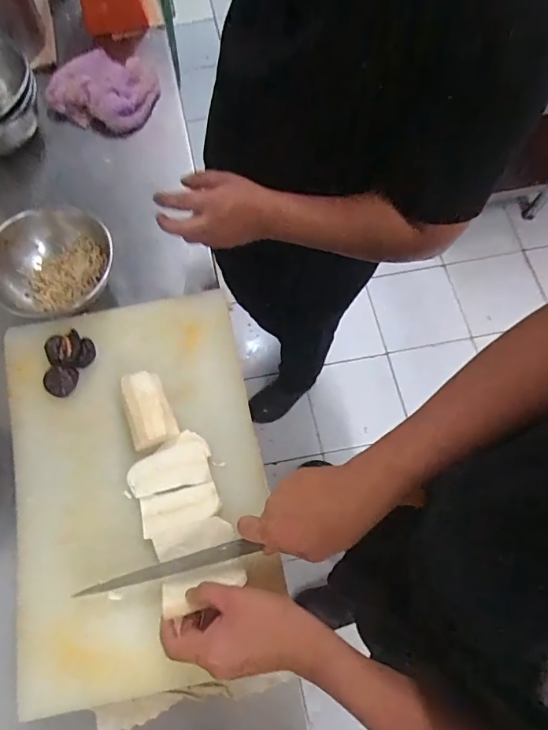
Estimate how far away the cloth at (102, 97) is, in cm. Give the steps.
Opposite edges: (51, 76), (155, 105)
Real size ≈ 18.5 cm
Size in the image = √((155 - 51)² + (105 - 76)²) = 108 px
Focal length ≈ 440 px
Distance from the camera = focal length · real size / size in the image = 440 · 18.5 / 108 = 75.4 cm
